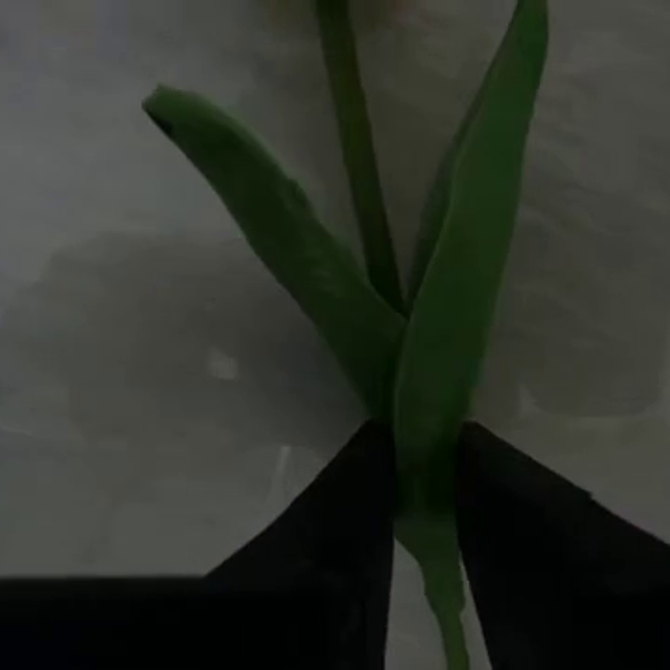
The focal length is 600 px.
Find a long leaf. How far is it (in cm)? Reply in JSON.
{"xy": [309, 261], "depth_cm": 10.0}
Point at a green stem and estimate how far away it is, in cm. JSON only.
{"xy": [337, 36], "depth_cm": 9.4}
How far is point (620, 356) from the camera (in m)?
0.112
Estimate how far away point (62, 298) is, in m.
0.104
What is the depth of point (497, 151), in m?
0.099
